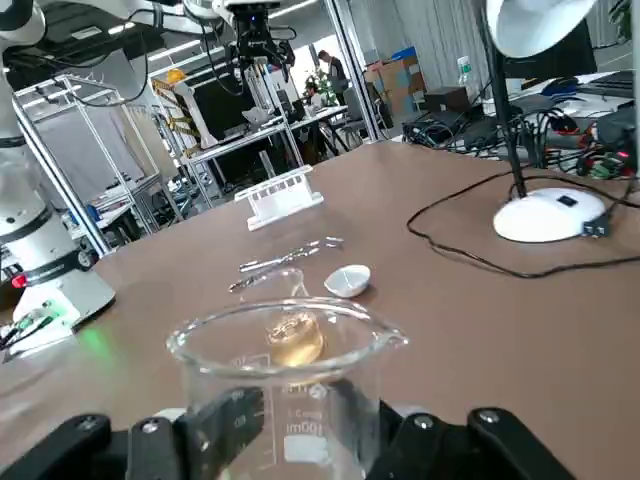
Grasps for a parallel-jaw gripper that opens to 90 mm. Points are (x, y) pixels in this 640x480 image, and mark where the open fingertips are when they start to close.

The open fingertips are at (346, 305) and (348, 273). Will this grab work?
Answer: Yes

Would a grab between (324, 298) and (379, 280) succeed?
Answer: Yes

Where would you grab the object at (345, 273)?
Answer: [[323, 298], [379, 277]]

